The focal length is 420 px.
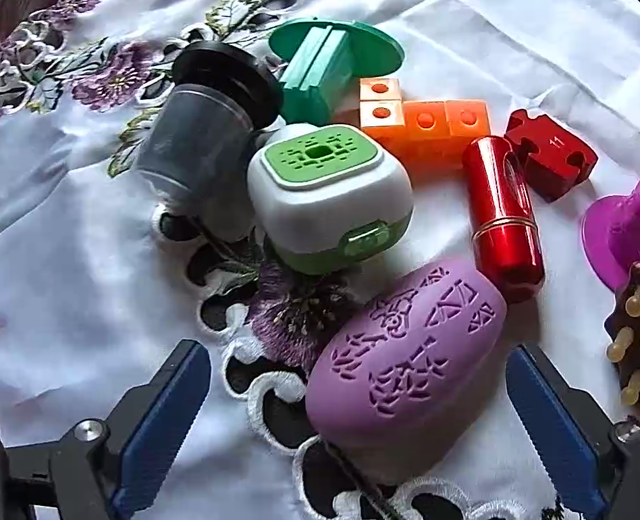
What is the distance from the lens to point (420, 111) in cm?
17.8

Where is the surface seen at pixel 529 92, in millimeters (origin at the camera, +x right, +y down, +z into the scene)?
(120, -95, 202)

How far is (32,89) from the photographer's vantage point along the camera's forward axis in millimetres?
256

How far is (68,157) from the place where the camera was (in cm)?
21.2

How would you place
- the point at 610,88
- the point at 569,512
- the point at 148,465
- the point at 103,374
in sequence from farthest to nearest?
the point at 610,88 → the point at 103,374 → the point at 569,512 → the point at 148,465

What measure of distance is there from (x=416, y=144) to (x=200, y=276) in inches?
4.34

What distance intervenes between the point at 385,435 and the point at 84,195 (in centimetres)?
18.7

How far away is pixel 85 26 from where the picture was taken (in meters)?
0.283

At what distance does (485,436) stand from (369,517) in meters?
0.048

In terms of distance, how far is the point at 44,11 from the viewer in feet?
0.894

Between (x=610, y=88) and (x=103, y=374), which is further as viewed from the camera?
(x=610, y=88)

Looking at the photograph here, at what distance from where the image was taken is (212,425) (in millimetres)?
138

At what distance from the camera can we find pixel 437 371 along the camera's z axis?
0.119 metres

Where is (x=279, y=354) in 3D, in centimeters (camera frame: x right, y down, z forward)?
(-1.5, 3.5, 15.0)

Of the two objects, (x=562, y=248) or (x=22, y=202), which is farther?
(x=22, y=202)

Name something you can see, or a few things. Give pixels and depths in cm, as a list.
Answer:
- lilac perforated oval case (405, 369): 11.9 cm

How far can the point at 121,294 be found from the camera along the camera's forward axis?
16.8cm

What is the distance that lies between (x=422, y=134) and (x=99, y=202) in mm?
165
